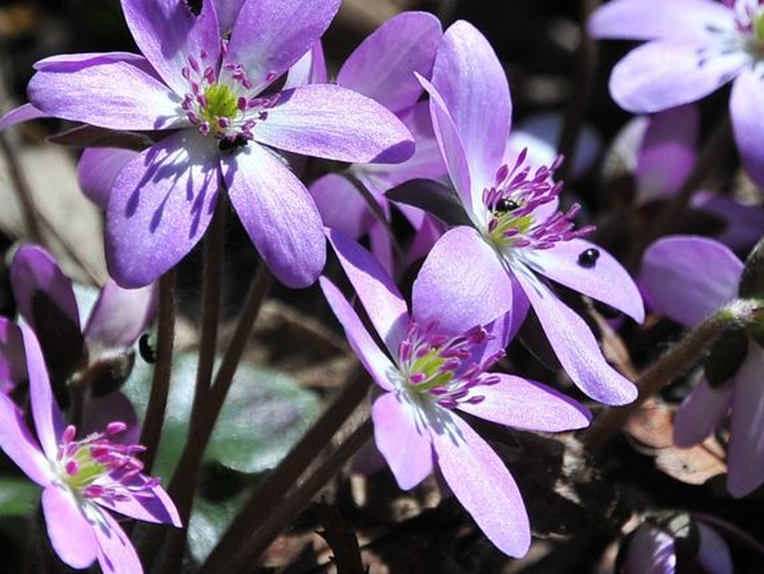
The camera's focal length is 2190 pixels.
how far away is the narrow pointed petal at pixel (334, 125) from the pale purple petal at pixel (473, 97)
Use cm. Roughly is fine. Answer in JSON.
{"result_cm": 1}
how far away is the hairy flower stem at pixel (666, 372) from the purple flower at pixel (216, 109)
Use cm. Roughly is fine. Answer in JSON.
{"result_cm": 4}
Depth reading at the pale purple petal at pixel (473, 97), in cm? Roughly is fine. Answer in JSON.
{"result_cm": 14}
